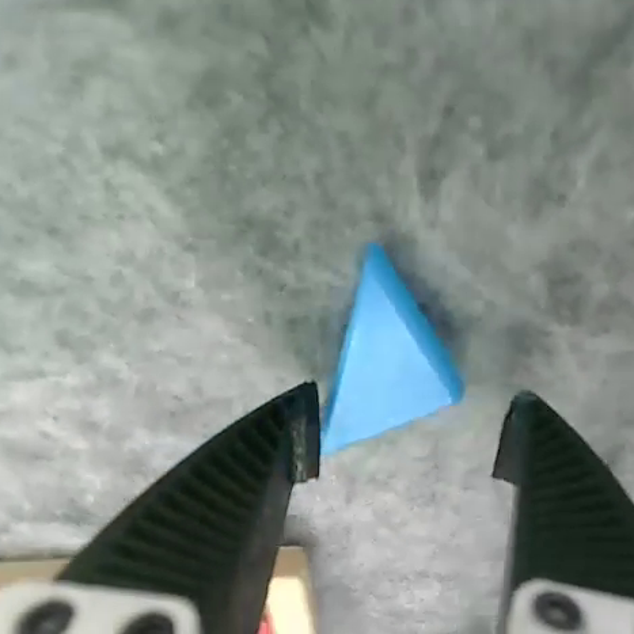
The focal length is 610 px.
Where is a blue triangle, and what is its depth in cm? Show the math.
Pixel: (386, 356)
Endpoints: (342, 346), (460, 377)
Size in pixels = √((460 − 342)² + (377 − 346)²) = 122 px
Real size ≈ 2.4 cm
Depth = focal length × real size / size in pixels = 610 × 2.4 / 122 = 12.0 cm
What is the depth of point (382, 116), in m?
0.098
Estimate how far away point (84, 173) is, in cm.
10.5
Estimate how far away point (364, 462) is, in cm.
13.7
